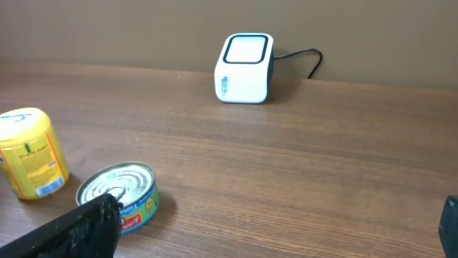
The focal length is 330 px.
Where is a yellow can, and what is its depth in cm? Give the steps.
Position in the image: (20, 135)
Opposite edges: (11, 111), (42, 196)
Span in pixels = √((42 - 11)² + (196 - 111)²) = 90 px
Physical span ≈ 9.9 cm
Depth = focal length × physical span / span in pixels = 330 × 9.9 / 90 = 36.3 cm
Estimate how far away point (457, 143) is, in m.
0.436
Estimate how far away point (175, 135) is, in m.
0.480
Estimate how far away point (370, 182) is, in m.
0.373
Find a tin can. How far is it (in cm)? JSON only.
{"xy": [124, 181], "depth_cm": 34.0}
